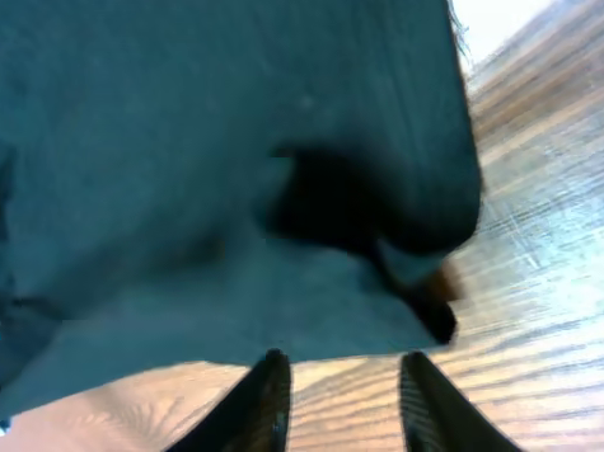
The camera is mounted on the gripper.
Do I correct left or right to get aligned with the black garment at pixel (148,113)?
Answer: left
Along the approach axis only, how far from the fingertips to the black garment at pixel (148,113)? [mm] No need to be exact. Number only.
Answer: 87
